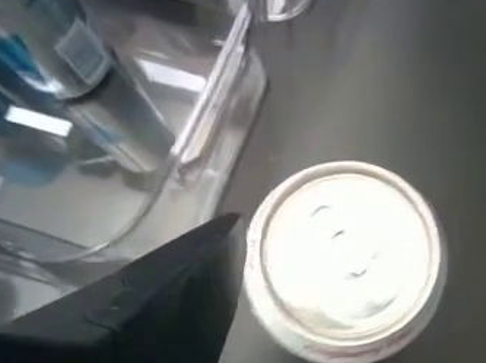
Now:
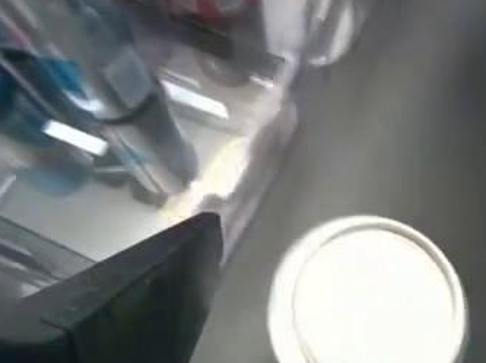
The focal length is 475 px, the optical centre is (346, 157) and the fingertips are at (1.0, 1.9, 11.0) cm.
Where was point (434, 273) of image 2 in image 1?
[403, 206]
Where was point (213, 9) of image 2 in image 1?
out of view
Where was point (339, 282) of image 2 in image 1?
[310, 230]
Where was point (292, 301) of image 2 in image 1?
[261, 254]
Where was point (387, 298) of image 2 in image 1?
[361, 239]
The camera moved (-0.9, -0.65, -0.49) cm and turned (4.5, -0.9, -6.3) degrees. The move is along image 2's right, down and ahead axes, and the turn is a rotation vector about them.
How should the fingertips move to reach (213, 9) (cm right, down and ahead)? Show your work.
Same point in image 1: out of view, so can't triangulate
Estimated depth ≈ 31.8 cm
Right of the camera = (x - centre x) * depth / focal length = (213 - 346) * 31.8 / 475 = -8.9 cm
Down from the camera = (y - centre y) * depth / focal length = (9 - 157) * 31.8 / 475 = -9.9 cm
From the fingertips = (right, down, depth) - fingertips = (-8.9, -9.9, 31.8) - (1.0, 1.9, 11.0) = (-9.9, -11.8, 20.8) cm
Is that point where the fingertips would close? no
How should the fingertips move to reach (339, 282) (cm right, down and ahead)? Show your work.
Same point in image 1: (310, 230)
Lens distortion: small
Without the rotation = (310, 230) rotated by (-4.5, 0.9, 6.3) degrees = (307, 264)
Parallax in x = 307 - 339 = -32 px
Pixels from centre = 307 - 346 = -39 px
Depth = (focal length * move right - pixels from centre * move ahead) / parallax = (475 * (-0.9) - (-39) * (-0.49)) / (-32) = (-427.5 - 19.11) / (-32) = -446.61 / (-32) = 14.0 cm
Right of the camera = (x - centre x) * depth / focal length = (339 - 346) * 14.0 / 475 = -0.2 cm
Down from the camera = (y - centre y) * depth / focal length = (282 - 157) * 14.0 / 475 = 3.7 cm
From the fingertips = (right, down, depth) - fingertips = (-0.2, 3.7, 14.0) - (1.0, 1.9, 11.0) = (-1.2, 1.8, 3.0) cm
Is that point where the fingertips would close? no
